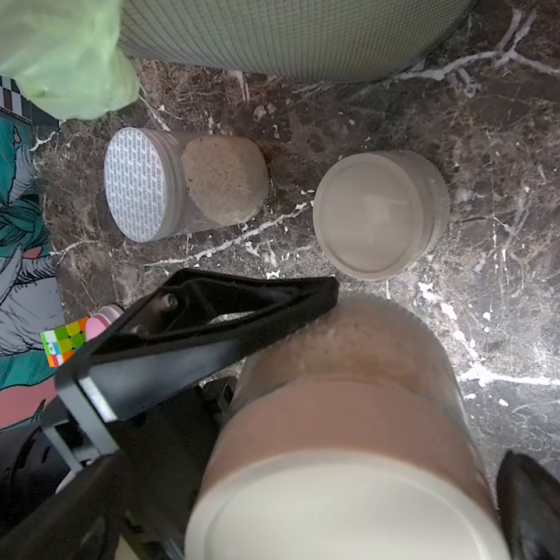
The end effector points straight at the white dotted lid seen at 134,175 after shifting 13.9 centimetres left and 0.0 centimetres up.
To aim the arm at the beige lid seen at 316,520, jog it 0.1 centimetres right and 0.3 centimetres down.
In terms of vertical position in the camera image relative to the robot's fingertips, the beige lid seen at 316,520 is further down.
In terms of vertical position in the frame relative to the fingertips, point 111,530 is further down.
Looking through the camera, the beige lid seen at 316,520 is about 8.9 centimetres away.
